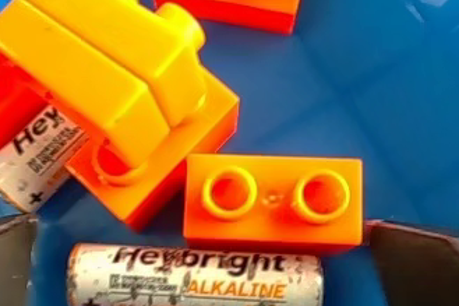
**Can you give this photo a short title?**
Toy bricks and alkaline batteries

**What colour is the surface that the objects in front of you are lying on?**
The surface is blue.

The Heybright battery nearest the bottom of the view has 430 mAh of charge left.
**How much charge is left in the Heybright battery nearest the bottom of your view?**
430 mAh

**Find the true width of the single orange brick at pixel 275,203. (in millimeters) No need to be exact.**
17mm

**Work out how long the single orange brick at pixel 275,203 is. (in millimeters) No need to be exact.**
31mm

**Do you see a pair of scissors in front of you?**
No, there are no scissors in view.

